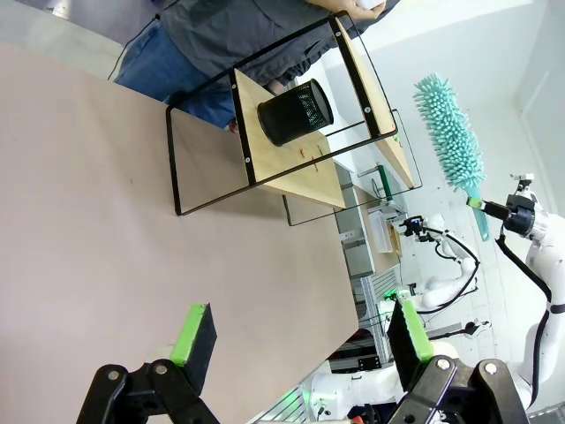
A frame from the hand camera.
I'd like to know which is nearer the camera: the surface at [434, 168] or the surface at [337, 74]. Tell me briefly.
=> The surface at [337, 74], it seems.
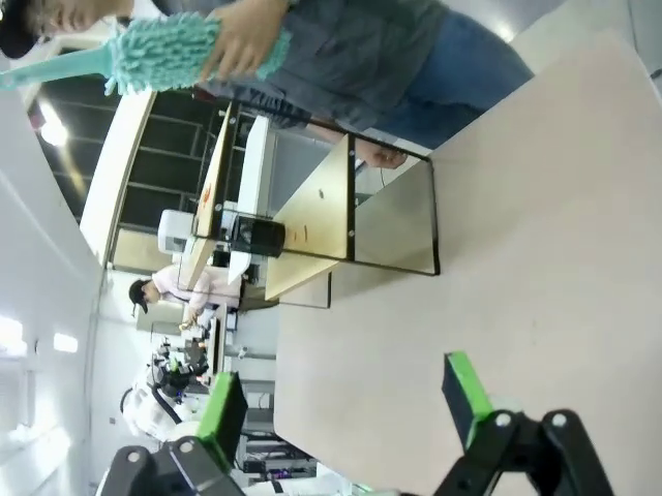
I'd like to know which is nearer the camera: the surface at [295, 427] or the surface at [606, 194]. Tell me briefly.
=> The surface at [606, 194], it seems.
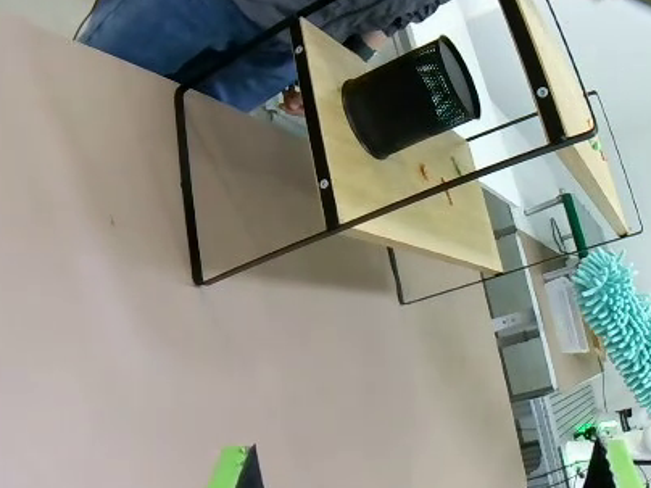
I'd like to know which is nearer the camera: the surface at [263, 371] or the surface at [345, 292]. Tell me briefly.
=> The surface at [263, 371], it seems.
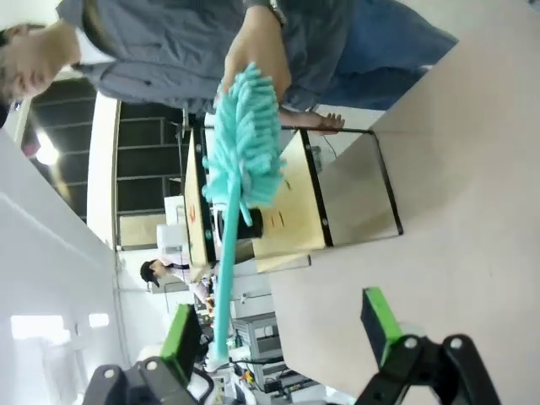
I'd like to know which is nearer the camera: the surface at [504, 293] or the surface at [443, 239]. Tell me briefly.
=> The surface at [504, 293], it seems.
